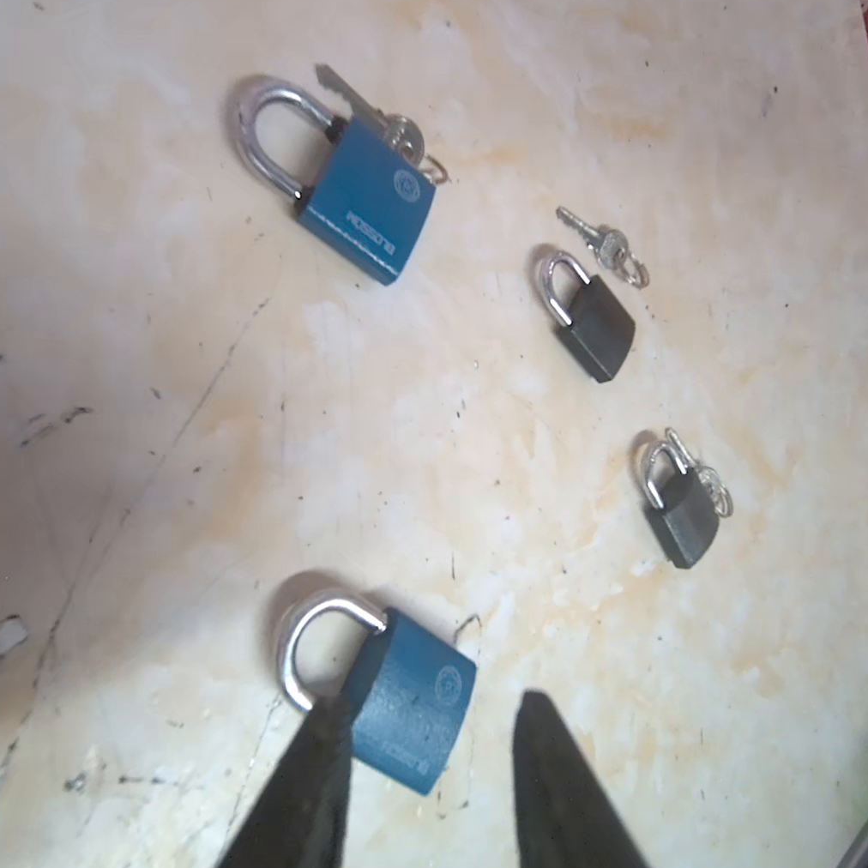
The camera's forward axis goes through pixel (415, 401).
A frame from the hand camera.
Give me the position of the lock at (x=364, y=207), taking the gripper's closed fingertip point as the reference, in centimeters along the camera axes (x right, y up, z forward).
(-2.0, 10.5, 8.2)
Could you work out the 3D offset from the gripper's fingertips to the padlock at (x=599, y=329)? Three numbers please, in centimeters, along the camera axes: x right, y up, z forward.
(6.9, 7.8, 14.0)
